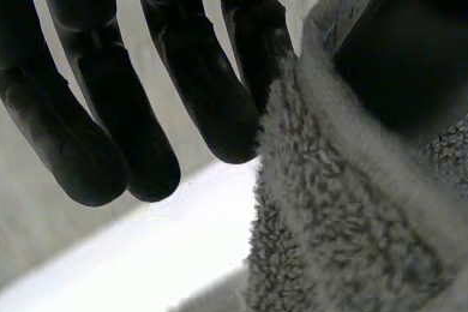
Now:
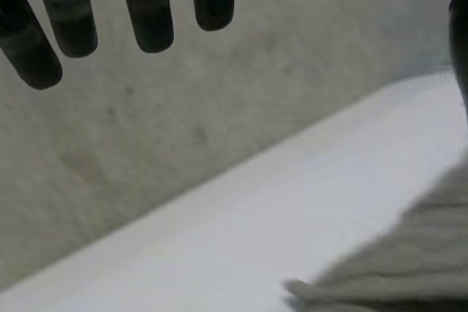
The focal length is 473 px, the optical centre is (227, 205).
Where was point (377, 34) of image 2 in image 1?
out of view
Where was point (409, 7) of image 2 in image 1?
out of view
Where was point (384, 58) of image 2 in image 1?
out of view
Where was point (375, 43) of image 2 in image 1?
out of view
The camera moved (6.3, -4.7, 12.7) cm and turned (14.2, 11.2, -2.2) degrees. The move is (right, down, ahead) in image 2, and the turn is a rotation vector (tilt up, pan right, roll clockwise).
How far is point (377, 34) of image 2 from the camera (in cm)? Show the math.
Match in image 1: out of view, so can't triangulate
Depth ≈ 89.9 cm
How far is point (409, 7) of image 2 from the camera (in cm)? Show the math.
Match in image 1: out of view, so can't triangulate
Depth ≈ 94.0 cm
